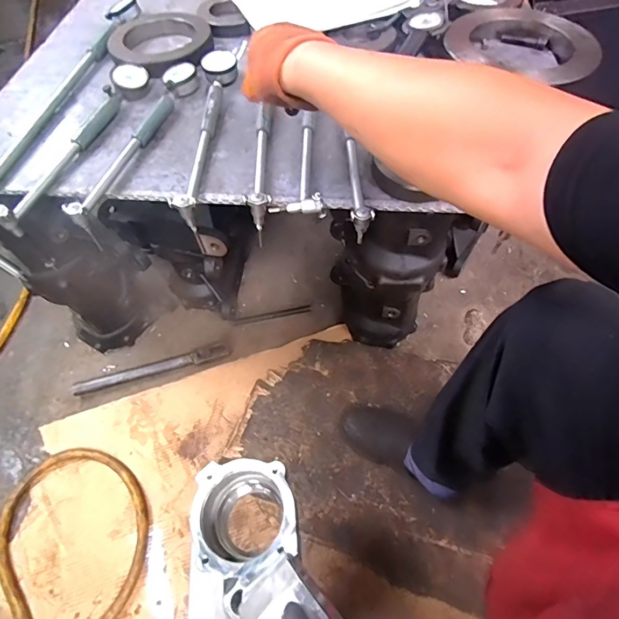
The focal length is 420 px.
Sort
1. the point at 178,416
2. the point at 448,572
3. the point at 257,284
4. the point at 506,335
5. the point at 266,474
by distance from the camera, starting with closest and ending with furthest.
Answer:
1. the point at 506,335
2. the point at 266,474
3. the point at 448,572
4. the point at 178,416
5. the point at 257,284

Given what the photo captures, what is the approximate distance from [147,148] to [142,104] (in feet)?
0.37

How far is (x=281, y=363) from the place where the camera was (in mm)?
924

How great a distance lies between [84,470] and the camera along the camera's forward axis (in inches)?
32.10

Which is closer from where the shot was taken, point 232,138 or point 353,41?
point 232,138

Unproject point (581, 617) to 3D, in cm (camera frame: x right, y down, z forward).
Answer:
(24.2, 27.5, 37.4)

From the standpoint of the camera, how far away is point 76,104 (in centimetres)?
66.8

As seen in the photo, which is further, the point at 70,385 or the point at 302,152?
the point at 70,385

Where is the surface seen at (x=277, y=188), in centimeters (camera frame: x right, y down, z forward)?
(-4.2, -15.9, 55.1)

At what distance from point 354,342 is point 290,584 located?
2.099ft

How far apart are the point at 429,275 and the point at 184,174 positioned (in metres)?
0.42

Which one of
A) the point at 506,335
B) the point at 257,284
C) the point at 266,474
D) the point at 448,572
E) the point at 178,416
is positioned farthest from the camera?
the point at 257,284

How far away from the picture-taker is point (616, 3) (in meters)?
1.07

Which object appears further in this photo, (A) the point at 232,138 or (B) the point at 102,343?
(B) the point at 102,343

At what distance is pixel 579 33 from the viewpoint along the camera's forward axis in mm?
685

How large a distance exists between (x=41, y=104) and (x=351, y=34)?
20.81 inches

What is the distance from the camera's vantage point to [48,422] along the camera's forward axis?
86.6cm

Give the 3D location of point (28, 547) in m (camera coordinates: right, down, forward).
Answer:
(-0.501, 0.425, 0.748)

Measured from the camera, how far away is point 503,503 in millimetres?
787

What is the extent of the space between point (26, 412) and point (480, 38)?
115.1 cm

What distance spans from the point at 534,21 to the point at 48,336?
3.814 ft

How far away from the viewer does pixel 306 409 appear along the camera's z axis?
86.7cm

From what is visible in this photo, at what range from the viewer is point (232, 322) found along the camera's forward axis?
98.1 cm
